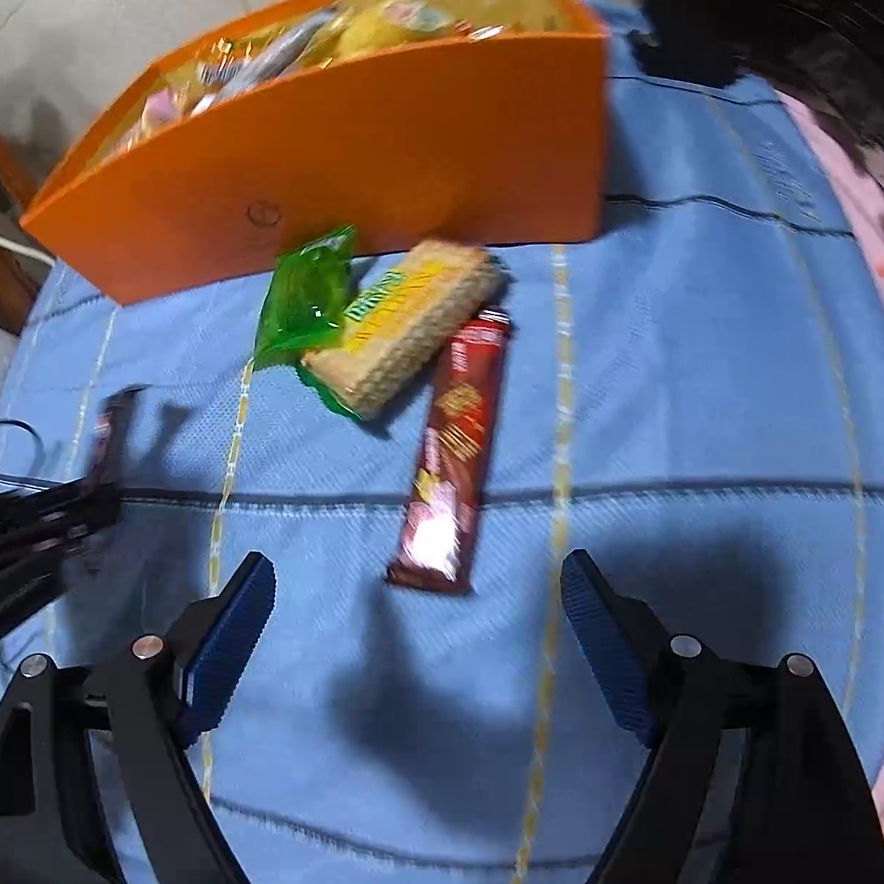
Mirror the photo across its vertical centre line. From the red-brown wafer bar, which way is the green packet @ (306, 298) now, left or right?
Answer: right
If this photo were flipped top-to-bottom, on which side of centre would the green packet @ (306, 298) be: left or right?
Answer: left
